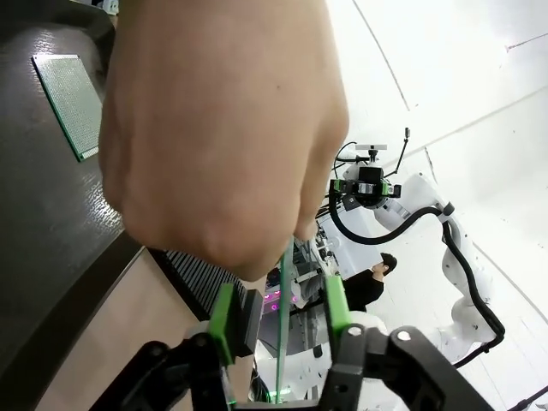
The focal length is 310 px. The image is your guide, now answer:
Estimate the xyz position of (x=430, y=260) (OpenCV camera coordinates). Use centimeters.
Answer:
(211.9, 69.0, 381.9)

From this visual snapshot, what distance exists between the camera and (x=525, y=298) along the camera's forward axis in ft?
8.350

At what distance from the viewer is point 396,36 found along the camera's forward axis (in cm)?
347.9

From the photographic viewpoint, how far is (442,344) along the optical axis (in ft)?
2.321

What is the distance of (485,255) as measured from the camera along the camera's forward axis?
3404 mm

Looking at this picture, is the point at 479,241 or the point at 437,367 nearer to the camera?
the point at 437,367

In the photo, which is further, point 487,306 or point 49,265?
point 487,306

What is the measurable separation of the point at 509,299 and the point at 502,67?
334.3 centimetres

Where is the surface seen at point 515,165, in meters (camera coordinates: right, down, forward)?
(4.010, -0.735, 4.007)

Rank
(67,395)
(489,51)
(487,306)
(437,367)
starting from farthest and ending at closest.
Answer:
(489,51) > (487,306) > (67,395) > (437,367)

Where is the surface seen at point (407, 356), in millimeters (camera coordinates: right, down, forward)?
(46, 51, 92)

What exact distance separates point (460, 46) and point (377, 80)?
1.423m

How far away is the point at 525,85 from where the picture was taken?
3469 millimetres

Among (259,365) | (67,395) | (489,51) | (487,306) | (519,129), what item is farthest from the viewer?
(519,129)

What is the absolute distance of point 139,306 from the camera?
381mm

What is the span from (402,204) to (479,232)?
4010 millimetres

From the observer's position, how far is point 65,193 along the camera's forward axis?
0.316 meters

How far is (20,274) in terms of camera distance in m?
0.220

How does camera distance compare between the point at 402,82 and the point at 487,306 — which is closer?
the point at 487,306

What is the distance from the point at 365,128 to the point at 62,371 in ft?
13.994

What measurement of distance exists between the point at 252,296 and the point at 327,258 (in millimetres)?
2146

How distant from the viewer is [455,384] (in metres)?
0.074

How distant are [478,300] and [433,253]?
3.681 meters
